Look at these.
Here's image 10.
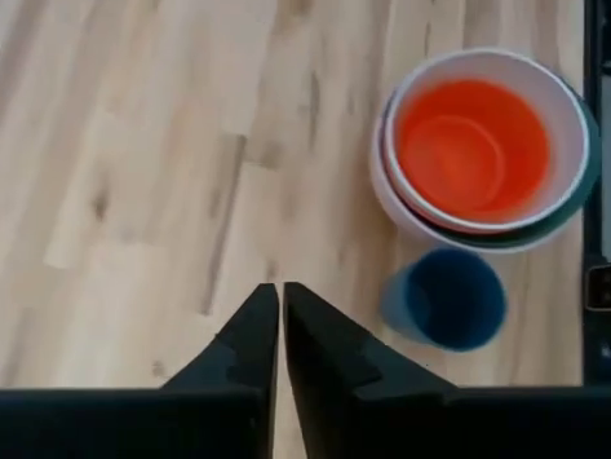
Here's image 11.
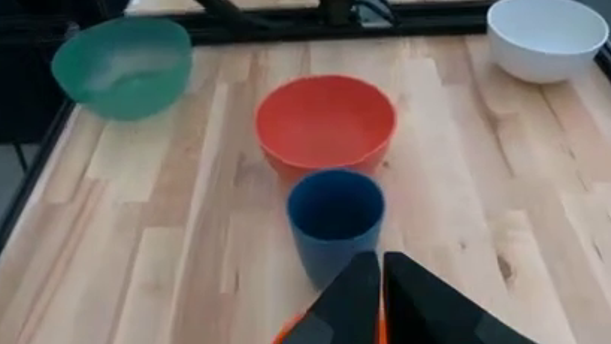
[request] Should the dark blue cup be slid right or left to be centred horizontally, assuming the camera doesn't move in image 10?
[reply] Left.
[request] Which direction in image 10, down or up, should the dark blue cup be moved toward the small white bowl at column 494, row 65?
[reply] Up.
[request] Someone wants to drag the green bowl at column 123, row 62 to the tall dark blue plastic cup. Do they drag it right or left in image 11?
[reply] Right.
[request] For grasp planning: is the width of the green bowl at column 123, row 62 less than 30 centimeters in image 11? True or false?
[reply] True.
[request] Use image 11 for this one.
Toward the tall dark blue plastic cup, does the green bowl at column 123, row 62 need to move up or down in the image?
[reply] Down.
